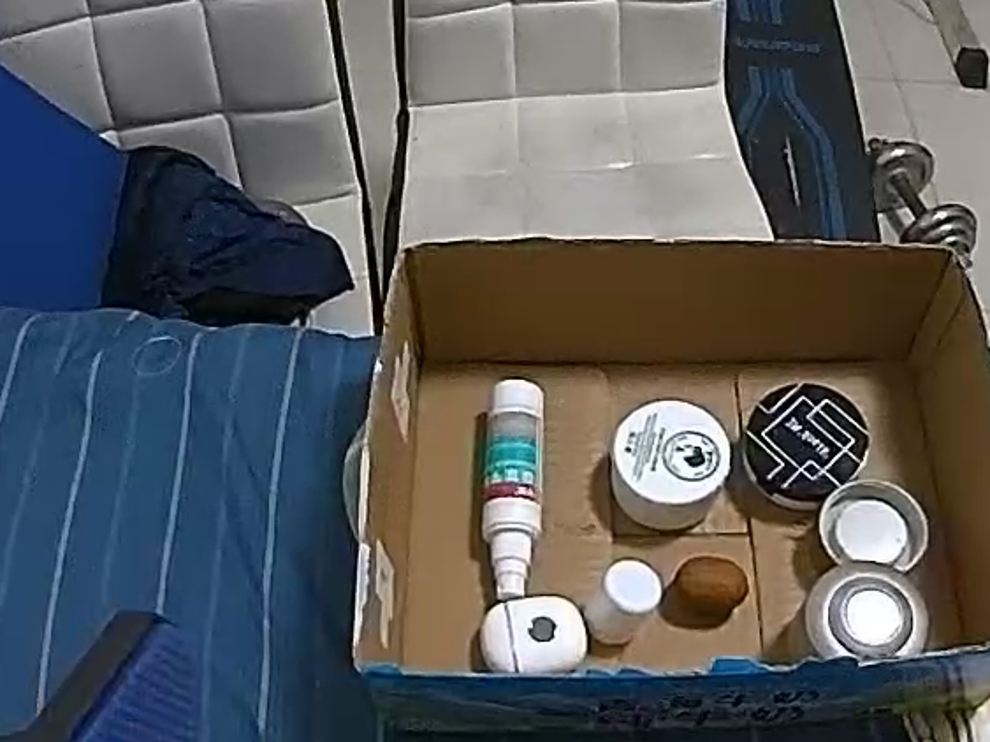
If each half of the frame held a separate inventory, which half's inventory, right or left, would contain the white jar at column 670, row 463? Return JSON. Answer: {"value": "right"}
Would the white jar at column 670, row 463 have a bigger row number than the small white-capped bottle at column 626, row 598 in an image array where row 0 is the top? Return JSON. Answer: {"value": "no"}
